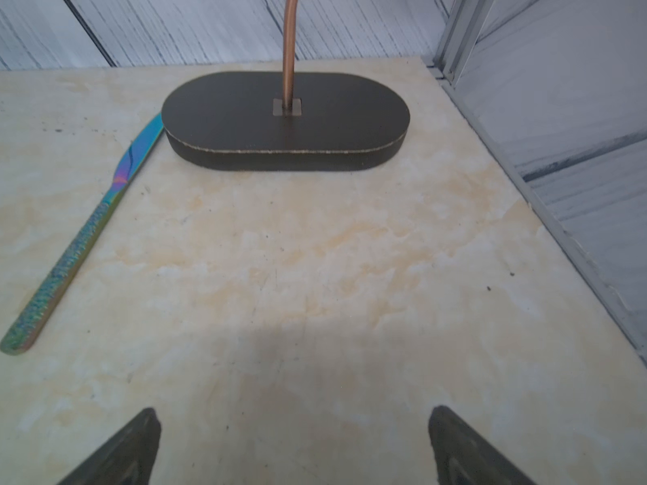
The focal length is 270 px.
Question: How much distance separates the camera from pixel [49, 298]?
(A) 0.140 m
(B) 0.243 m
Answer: A

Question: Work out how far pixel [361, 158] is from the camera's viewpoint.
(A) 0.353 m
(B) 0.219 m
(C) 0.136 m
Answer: B

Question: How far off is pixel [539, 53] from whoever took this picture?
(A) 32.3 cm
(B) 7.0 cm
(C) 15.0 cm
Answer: A

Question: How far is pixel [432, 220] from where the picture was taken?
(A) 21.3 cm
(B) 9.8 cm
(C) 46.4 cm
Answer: A

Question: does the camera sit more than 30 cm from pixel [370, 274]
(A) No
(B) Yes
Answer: A

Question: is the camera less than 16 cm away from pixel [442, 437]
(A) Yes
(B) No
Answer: A

